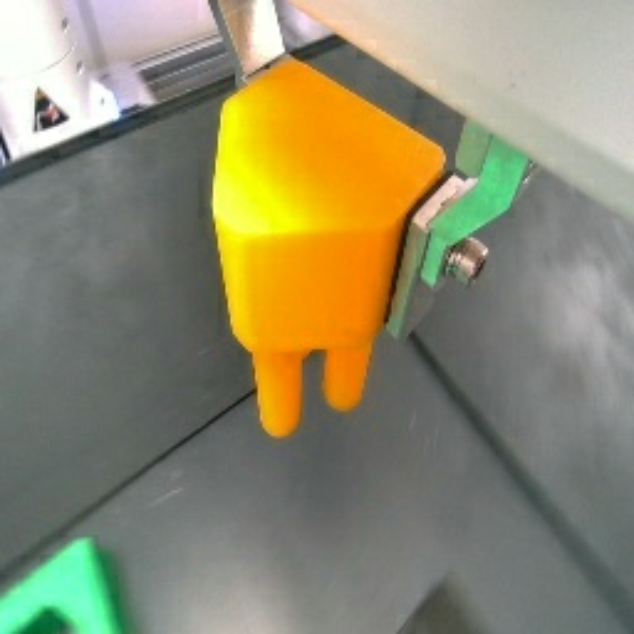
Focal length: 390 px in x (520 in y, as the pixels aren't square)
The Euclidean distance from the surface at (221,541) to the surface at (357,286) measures 11.2 in.
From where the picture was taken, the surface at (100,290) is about 12.8 in away.
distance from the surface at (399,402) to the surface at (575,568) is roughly 7.2 in
